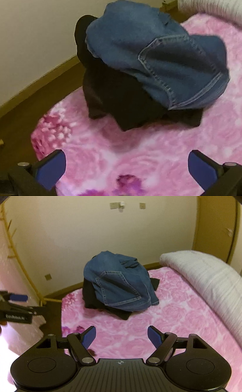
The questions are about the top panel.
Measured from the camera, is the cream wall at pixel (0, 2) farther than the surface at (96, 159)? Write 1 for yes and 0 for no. 1
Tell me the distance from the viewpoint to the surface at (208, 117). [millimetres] 509 millimetres
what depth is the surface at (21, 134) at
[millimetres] 1358 millimetres
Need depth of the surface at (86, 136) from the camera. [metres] 0.515 metres
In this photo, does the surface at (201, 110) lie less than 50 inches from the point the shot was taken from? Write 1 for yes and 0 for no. 1
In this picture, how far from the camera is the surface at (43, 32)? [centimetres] 135.3 centimetres
